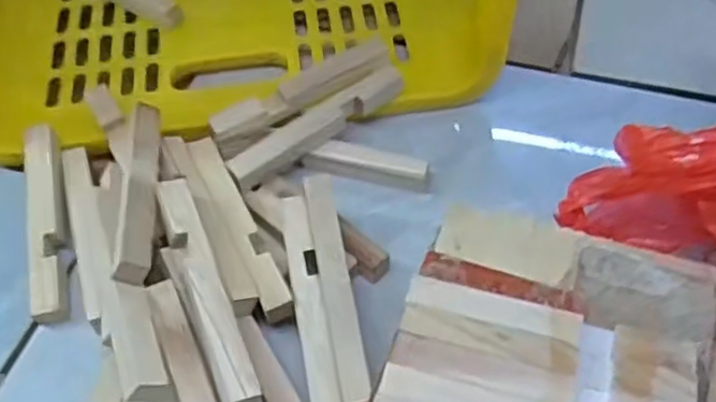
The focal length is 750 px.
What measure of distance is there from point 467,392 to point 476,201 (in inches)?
7.46

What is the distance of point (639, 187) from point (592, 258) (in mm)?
64

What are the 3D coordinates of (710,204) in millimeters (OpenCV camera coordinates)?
(207, 2, 436)

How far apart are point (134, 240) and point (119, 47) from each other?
0.793ft

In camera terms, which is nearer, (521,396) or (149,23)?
(521,396)

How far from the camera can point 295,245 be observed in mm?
477

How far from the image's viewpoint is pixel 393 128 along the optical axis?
585 millimetres

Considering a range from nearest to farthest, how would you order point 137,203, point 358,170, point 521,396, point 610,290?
1. point 521,396
2. point 610,290
3. point 137,203
4. point 358,170

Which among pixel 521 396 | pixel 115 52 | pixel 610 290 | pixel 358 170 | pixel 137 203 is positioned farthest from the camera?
pixel 115 52

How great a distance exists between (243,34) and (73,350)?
0.959ft

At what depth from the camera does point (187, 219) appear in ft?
1.516

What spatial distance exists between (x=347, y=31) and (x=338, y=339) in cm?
28.5

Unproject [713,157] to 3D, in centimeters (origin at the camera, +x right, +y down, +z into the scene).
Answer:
(19.7, -2.4, 41.2)

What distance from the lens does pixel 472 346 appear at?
1.269 feet

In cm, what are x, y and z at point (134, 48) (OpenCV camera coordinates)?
(-18.7, -12.7, 62.9)

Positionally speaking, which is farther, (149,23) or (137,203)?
(149,23)

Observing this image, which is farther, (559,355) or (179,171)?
(179,171)

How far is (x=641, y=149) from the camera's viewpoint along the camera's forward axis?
17.37 inches

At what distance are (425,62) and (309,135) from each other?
127 mm

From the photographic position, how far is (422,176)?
0.533 metres

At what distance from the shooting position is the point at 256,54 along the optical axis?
0.623 m

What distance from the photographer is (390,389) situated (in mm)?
374

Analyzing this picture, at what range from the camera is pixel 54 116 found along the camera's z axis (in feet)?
1.926
